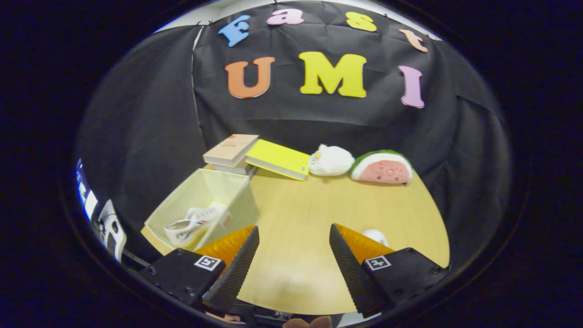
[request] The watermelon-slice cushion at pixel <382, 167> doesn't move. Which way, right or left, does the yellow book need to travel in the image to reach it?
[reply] Right
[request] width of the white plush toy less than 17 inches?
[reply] Yep
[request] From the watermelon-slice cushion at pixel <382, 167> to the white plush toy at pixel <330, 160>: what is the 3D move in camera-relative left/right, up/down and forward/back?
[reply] Left by 8.0 inches, then up by 1.4 inches, then forward by 2.5 inches
